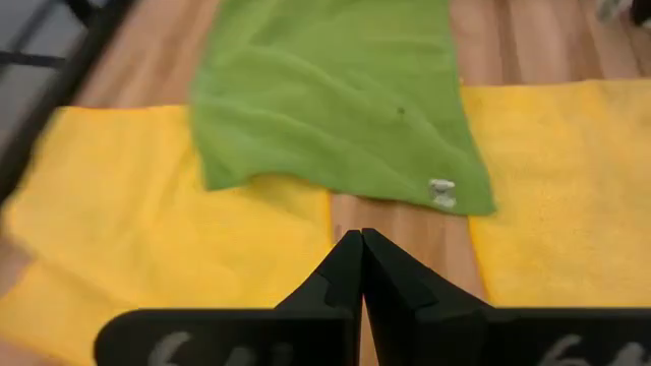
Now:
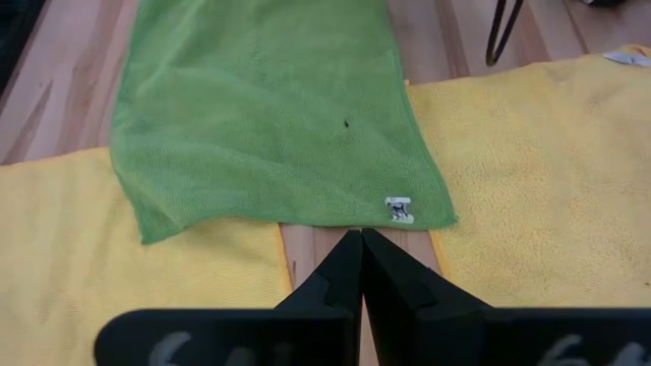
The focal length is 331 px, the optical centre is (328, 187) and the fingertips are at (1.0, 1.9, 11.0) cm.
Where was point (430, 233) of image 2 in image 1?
[469, 219]
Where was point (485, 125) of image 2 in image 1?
[534, 130]
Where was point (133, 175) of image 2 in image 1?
[205, 131]
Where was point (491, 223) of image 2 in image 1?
[529, 217]
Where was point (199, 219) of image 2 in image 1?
[259, 175]
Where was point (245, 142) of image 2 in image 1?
[307, 115]
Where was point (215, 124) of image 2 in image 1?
[281, 96]
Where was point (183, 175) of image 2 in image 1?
[248, 136]
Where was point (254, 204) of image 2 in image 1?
[309, 169]
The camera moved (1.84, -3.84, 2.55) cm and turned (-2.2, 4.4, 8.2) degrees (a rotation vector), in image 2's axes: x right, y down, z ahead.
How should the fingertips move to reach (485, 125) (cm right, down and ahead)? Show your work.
Match in image 1: (534, 130)
Lens distortion: small
With the camera's turn undone = (534, 130) rotated by (2.2, -4.4, -8.2) degrees = (491, 93)
Disparity in y = 93 - 125 = -32 px
Pixels from centre = 93 - 187 = -94 px
Depth = (focal length * move down - pixels from centre * move ahead) / disparity = (331 * (-3.84) - (-94) * 2.55) / (-32) = (-1271.04 - (-239.7)) / (-32) = -1031.34 / (-32) = 32.2 cm
Right of the camera = (x - centre x) * depth / focal length = (485 - 328) * 32.2 / 331 = 15.3 cm
Down from the camera = (y - centre y) * depth / focal length = (125 - 187) * 32.2 / 331 = -6.0 cm
From the fingertips = (right, down, depth) - fingertips = (15.3, -6.0, 32.2) - (1.0, 1.9, 11.0) = (14.3, -7.9, 21.2) cm
Is that point where the fingertips would close? no
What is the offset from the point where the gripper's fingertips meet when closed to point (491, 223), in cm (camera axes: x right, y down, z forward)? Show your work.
Match in image 1: (529, 217)
Lens distortion: small
With the camera's turn undone = (529, 217) rotated by (2.2, -4.4, -8.2) degrees = (497, 177)
Disparity in y = 177 - 223 = -46 px
Pixels from centre = 177 - 187 = -10 px
Depth = (focal length * move down - pixels from centre * move ahead) / disparity = (331 * (-3.84) - (-10) * 2.55) / (-46) = (-1271.04 - (-25.5)) / (-46) = -1245.54 / (-46) = 27.1 cm
Right of the camera ≈ 13.6 cm
Down from the camera ≈ 3.0 cm
From the fingertips = (right, down, depth) - fingertips = (13.6, 3.0, 27.1) - (1.0, 1.9, 11.0) = (12.6, 1.1, 16.1) cm
Is that point where the fingertips would close? no
